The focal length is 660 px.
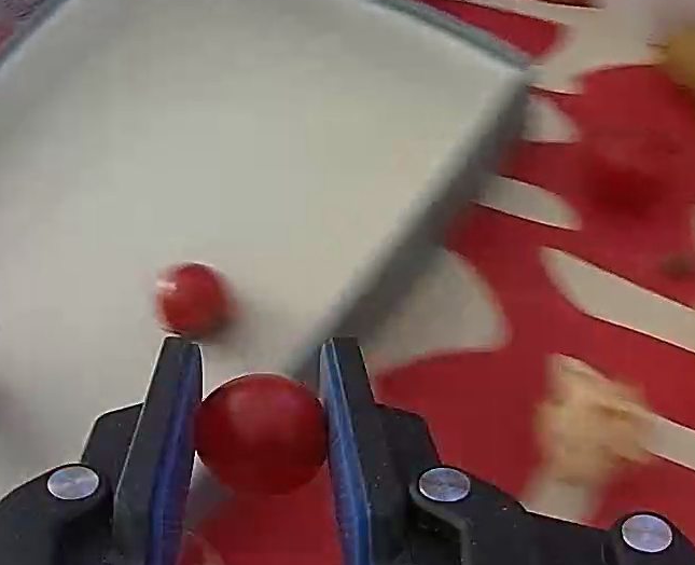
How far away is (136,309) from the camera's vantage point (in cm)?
22.3

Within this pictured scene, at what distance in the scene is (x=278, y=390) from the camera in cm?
11.6

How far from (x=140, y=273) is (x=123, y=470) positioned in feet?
0.51

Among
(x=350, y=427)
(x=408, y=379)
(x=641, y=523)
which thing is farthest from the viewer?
(x=408, y=379)

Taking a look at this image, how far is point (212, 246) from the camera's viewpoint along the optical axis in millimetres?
226

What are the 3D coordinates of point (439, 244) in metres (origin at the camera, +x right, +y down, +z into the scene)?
(0.029, -0.012, 0.210)

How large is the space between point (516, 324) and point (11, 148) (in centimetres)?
22.5

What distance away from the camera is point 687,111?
0.680 ft

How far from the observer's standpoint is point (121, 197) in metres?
0.24

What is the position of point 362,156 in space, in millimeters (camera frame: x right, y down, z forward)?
(5, -43, 226)

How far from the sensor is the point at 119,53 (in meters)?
0.28

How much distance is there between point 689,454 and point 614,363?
0.04 m

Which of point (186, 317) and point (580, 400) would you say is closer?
point (580, 400)

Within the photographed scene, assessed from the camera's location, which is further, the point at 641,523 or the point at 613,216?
the point at 613,216

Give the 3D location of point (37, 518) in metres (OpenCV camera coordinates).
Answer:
(-0.035, 0.030, 0.070)

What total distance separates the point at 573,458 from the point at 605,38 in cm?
15.5

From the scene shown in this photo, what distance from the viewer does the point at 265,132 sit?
0.24 meters

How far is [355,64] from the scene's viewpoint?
238mm

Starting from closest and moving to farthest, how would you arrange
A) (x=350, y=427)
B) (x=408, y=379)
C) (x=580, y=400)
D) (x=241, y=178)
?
1. (x=350, y=427)
2. (x=580, y=400)
3. (x=408, y=379)
4. (x=241, y=178)

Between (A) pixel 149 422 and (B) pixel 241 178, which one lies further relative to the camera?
(B) pixel 241 178

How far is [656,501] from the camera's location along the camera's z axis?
0.540 feet

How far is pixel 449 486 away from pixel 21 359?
19.2 cm
